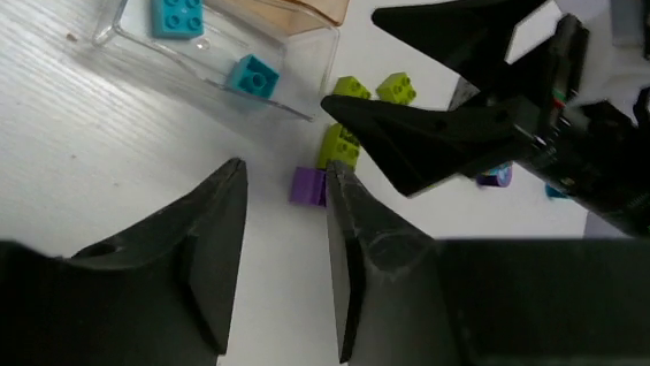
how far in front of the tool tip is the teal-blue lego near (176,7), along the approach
Measured along the approach axis, the fingertips are short of the teal-blue lego near (176,7) by 18.5 cm.
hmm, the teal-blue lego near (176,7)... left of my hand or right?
Compared with the jaws, the teal-blue lego near (176,7) is off to the left.
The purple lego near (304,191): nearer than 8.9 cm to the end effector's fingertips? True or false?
true
